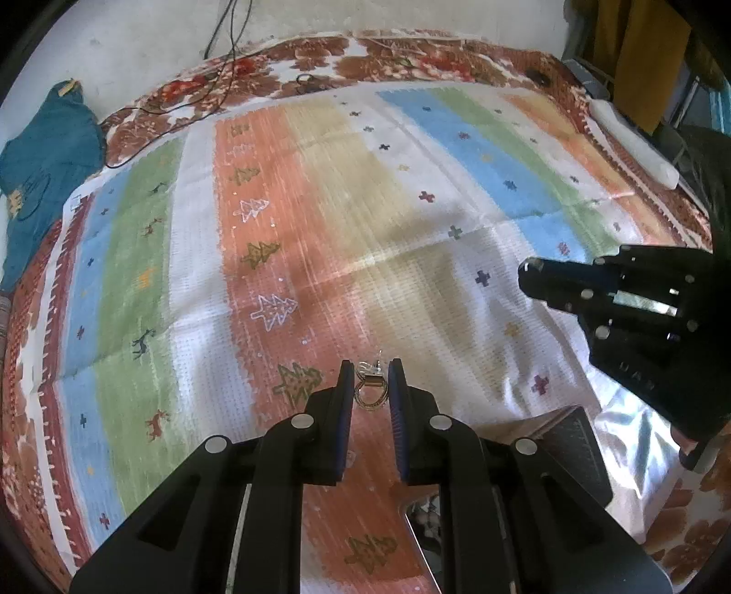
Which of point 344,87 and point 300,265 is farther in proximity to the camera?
point 344,87

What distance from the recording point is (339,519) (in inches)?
6.31

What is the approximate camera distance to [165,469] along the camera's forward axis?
159mm

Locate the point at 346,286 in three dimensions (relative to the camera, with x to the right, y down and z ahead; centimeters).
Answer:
(-2.2, -1.4, 25.1)

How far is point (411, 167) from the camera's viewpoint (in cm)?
32.9

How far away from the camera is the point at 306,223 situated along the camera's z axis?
28.2 cm

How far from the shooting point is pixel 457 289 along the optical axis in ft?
0.828

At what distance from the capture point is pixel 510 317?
0.796ft

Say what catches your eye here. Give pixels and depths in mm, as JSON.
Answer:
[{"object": "woven rug", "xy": [319, 205], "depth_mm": 294}, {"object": "earring", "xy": [370, 389], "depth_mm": 116}]

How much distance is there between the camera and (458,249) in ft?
0.889

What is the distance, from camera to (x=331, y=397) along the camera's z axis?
0.091m

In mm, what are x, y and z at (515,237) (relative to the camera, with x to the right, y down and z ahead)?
(165, -73, 285)

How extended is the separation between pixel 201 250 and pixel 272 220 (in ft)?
0.279

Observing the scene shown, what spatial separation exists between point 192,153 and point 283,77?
1.032 feet

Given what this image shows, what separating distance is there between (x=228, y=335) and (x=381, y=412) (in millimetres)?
145

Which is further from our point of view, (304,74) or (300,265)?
(304,74)

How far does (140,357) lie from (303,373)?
171 millimetres

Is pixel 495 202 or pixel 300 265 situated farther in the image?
pixel 495 202
